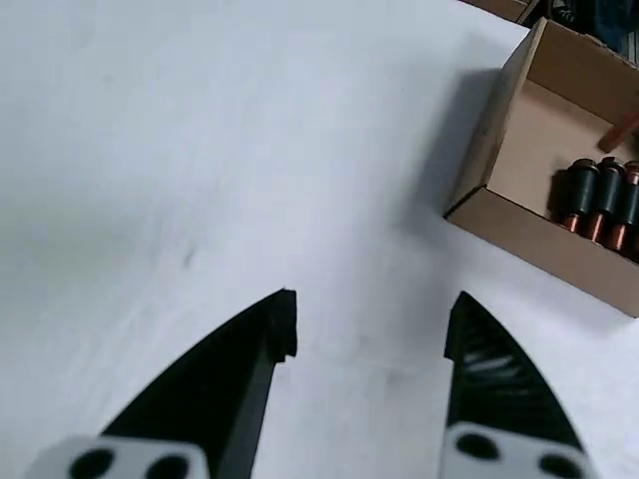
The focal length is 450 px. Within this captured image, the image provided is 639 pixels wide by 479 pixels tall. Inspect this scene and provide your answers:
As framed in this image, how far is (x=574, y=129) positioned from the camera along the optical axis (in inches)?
13.83

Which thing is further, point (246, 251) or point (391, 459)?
point (246, 251)

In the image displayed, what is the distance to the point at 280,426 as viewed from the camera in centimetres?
24.1

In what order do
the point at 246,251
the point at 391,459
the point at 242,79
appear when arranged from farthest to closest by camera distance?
the point at 242,79, the point at 246,251, the point at 391,459

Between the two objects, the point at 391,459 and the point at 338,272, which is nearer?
the point at 391,459

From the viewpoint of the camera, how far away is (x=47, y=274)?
249mm

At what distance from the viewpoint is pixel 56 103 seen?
28.8cm

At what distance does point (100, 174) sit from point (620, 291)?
33.1 cm

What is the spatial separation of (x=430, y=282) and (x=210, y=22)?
0.245 m

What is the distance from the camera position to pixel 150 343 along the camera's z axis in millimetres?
245

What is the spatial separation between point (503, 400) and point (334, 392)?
6.95 inches

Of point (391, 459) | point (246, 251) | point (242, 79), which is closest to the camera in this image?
point (391, 459)

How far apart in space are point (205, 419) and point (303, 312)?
18.2 cm

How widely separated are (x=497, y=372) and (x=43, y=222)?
10.17 inches

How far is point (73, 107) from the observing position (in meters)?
0.289

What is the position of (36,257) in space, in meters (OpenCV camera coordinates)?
(-0.157, 0.011, 0.252)

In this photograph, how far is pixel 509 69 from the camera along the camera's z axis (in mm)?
333

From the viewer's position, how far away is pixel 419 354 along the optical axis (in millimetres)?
268

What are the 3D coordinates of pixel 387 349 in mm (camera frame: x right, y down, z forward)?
(40, 65, 266)

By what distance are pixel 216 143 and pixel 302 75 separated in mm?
85

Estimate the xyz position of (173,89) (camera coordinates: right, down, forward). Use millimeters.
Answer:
(-99, -102, 307)

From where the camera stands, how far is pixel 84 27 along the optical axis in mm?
313
